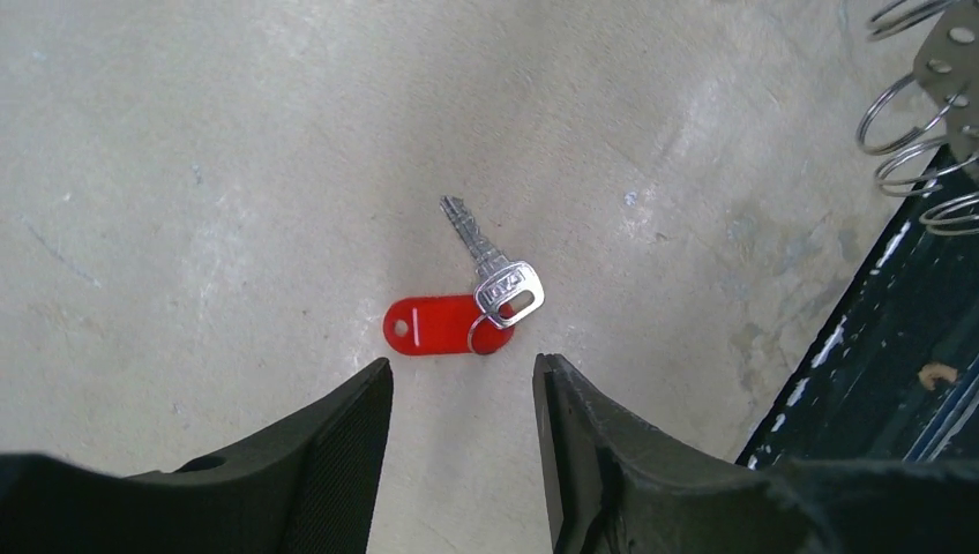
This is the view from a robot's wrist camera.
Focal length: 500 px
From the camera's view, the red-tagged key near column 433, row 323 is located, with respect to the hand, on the left.
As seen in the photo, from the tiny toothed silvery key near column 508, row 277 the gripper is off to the left.
